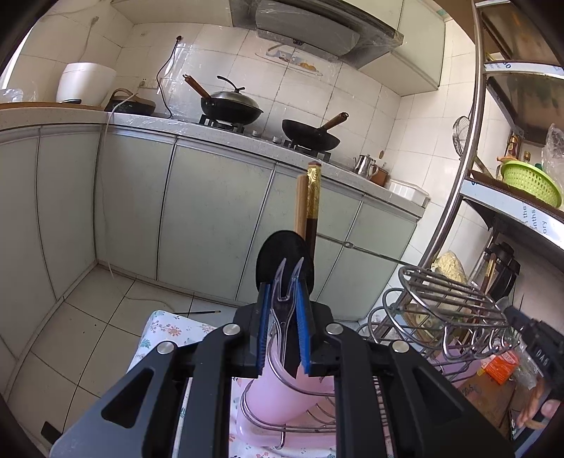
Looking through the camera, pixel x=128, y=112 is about 72.2 centimetres away.
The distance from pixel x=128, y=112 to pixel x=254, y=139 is 67.3 centimetres.
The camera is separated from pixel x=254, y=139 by 72.3 centimetres.
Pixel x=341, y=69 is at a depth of 110.9 centimetres.
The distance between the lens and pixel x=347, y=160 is 136.1 centimetres.
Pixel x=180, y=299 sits 93.5 centimetres from the camera.
